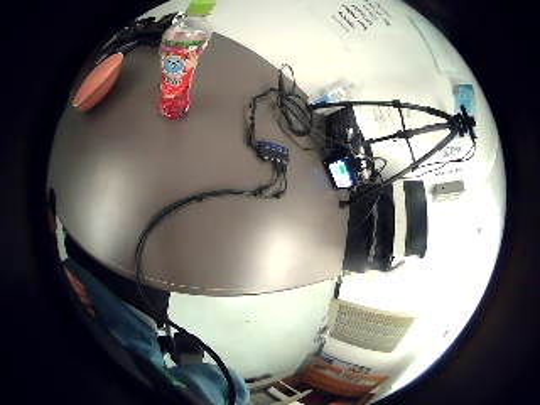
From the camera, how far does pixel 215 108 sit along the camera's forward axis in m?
0.24

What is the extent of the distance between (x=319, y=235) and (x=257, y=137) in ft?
1.22

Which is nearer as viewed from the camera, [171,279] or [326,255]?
[171,279]

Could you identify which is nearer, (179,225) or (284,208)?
(179,225)

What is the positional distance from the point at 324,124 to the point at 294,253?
538 mm

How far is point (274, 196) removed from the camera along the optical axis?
302mm

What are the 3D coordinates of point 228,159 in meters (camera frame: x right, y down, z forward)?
(-0.095, -0.075, 0.253)

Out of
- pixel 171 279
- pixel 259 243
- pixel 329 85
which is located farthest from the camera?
pixel 329 85

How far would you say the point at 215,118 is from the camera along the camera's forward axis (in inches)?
9.31

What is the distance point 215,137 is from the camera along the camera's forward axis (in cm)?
23.6

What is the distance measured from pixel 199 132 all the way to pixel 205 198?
134 millimetres

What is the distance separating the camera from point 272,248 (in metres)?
0.30

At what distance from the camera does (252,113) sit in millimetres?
263

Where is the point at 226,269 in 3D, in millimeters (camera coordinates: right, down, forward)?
(-98, 154, 231)

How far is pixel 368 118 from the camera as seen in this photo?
467mm

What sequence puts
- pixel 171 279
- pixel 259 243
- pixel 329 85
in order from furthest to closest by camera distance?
pixel 329 85 → pixel 259 243 → pixel 171 279

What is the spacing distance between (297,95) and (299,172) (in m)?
0.28

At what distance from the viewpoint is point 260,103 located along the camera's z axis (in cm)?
30.6

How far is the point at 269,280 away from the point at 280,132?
0.41 meters

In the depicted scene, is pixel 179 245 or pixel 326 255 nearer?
pixel 179 245

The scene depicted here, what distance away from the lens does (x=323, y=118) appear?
49.9 cm

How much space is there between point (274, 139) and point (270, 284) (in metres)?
0.39

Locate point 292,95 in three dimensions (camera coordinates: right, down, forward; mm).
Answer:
(64, -341, 361)
